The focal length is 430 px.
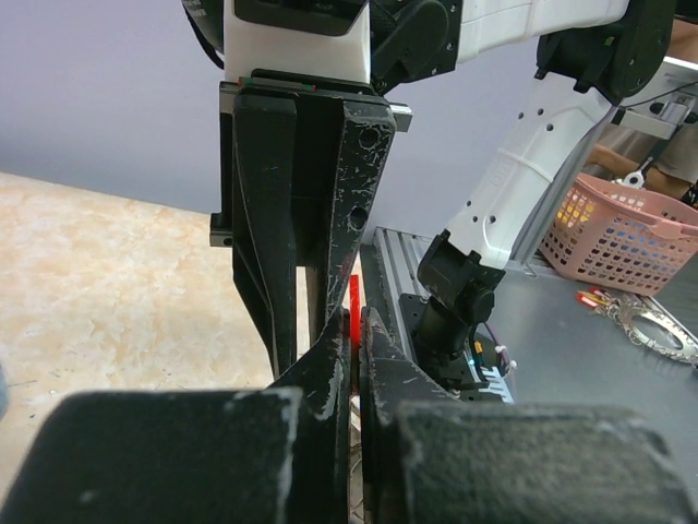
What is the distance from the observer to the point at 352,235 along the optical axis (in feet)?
0.581

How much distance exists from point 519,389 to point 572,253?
15.31 inches

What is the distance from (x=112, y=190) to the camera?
2.407 ft

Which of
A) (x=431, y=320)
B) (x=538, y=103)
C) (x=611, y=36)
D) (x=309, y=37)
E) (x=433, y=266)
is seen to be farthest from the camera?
(x=431, y=320)

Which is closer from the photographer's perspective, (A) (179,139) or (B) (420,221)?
(A) (179,139)

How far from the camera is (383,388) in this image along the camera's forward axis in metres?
0.082

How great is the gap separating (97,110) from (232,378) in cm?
51.3

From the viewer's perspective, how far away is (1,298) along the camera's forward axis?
437 mm

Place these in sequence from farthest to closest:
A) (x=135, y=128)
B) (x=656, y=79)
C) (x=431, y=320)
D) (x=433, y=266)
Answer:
(x=656, y=79)
(x=135, y=128)
(x=431, y=320)
(x=433, y=266)

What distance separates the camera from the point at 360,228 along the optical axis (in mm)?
178

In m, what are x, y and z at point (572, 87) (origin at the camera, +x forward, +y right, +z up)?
(0.384, 0.198, 0.159)

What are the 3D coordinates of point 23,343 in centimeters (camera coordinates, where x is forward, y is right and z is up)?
(40.0, -31.4, -7.6)

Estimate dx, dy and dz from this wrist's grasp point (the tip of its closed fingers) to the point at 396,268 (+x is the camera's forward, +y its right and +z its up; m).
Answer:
(0.556, 0.068, 0.010)

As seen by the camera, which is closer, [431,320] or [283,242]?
[283,242]

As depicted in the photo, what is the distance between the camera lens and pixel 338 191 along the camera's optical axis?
16.9 centimetres

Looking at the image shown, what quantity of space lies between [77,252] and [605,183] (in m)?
0.961

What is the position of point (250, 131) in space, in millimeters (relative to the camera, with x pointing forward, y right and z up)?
(151, -37, 46)

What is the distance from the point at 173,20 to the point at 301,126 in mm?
584

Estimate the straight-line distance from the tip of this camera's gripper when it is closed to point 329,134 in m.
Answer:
0.072

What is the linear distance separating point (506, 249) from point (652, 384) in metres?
0.359

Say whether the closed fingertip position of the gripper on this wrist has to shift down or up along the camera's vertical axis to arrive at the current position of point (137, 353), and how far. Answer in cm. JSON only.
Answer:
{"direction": "down", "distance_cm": 7.2}

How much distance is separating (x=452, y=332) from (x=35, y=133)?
0.716m

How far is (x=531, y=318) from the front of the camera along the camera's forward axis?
677mm

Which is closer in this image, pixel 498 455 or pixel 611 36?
pixel 498 455

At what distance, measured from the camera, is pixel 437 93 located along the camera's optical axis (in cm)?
68.7

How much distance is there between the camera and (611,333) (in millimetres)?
699

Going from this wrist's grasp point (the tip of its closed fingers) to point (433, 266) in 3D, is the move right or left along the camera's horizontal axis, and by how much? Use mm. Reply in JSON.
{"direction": "right", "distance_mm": 88}
